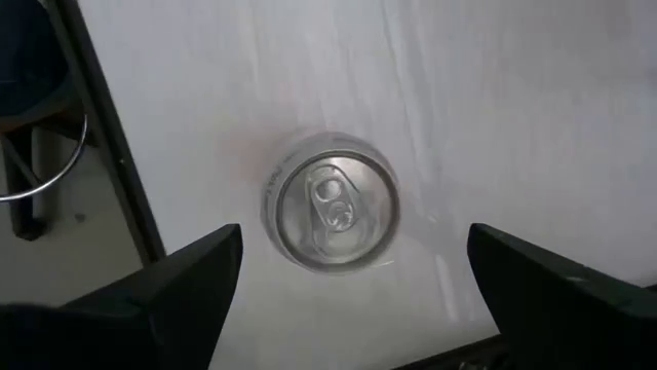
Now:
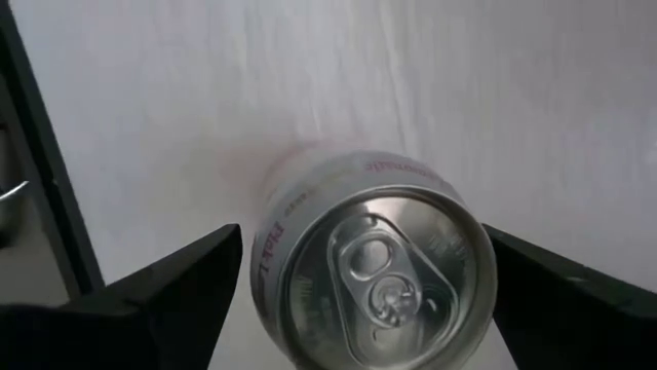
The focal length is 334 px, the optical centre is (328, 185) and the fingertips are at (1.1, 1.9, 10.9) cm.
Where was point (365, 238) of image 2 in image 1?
[327, 178]
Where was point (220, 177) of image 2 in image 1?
[241, 156]
